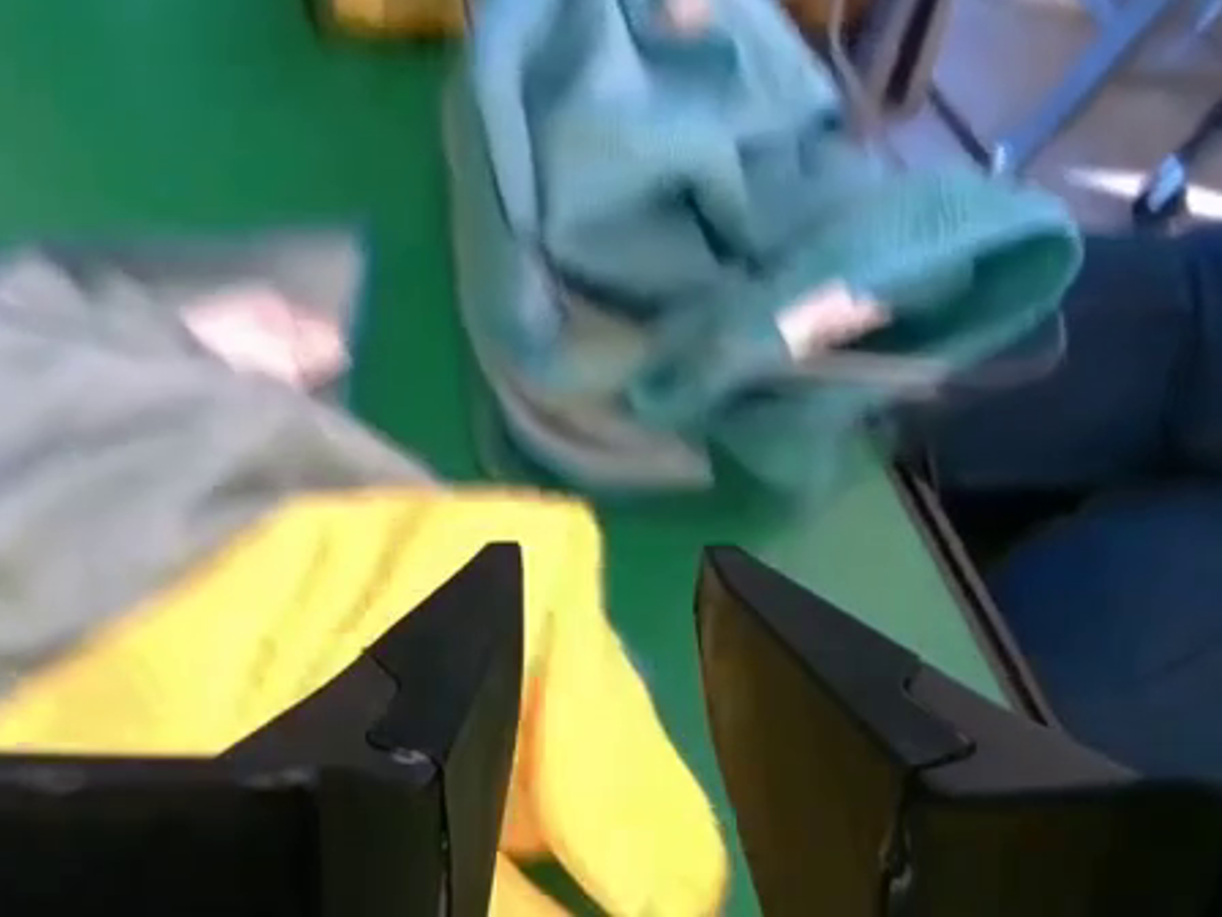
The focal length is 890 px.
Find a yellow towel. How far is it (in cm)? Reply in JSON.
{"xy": [257, 629], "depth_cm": 22.8}
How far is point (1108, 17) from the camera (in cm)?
193.3
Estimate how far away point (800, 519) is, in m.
0.34
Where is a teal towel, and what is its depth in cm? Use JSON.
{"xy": [675, 206], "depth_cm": 26.8}
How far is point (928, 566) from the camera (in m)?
0.35
